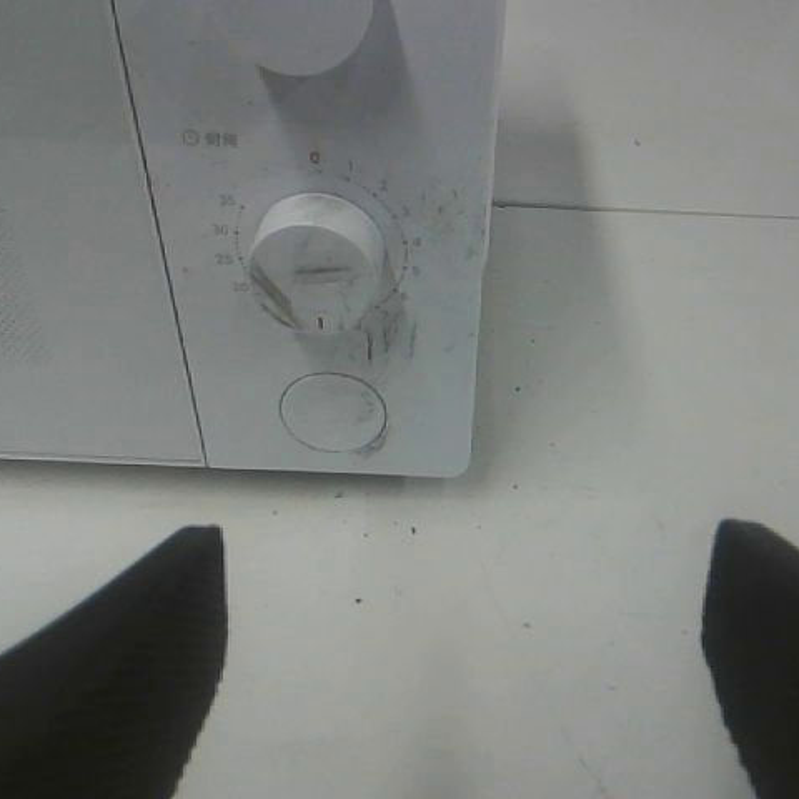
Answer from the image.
For the TCP to aim directly at the timer knob @ [318, 253], the required in-plane correction is 3.8cm to the left and 2.0cm up.
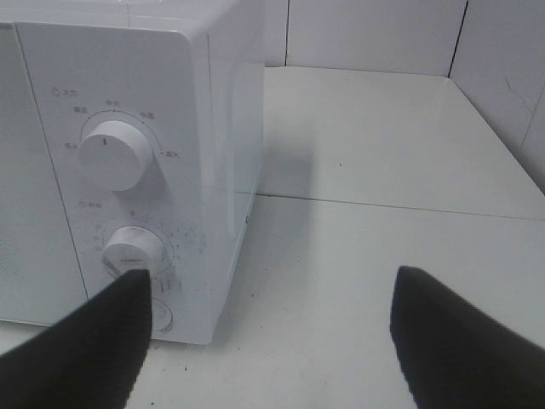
For the TCP to aim directly at the timer knob @ [116, 152], the required in-plane correction is 8.5cm to the left and 0.5cm up.
